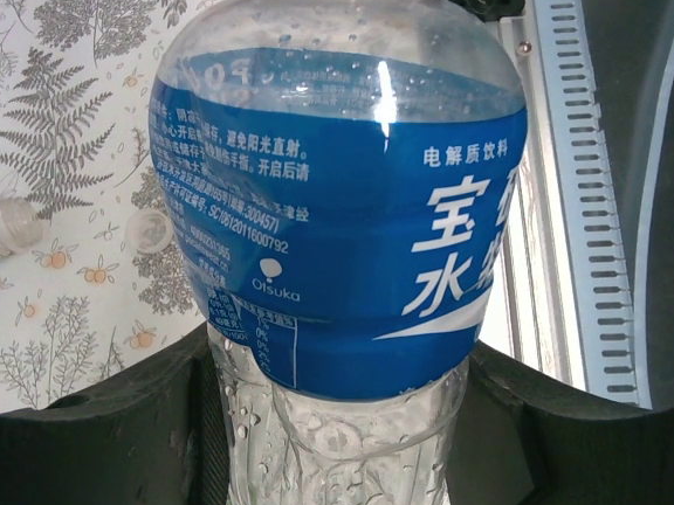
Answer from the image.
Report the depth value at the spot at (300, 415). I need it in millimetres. The camera is 83 millimetres from the spot at (300, 415).
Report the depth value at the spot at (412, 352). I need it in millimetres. The camera is 71 millimetres from the spot at (412, 352).
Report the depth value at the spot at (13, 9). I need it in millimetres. The camera is 400 millimetres from the spot at (13, 9).
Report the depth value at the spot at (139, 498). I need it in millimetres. The camera is 70 millimetres from the spot at (139, 498).
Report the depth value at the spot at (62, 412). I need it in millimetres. The camera is 65 millimetres from the spot at (62, 412).
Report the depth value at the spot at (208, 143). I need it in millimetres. The camera is 60 millimetres from the spot at (208, 143).
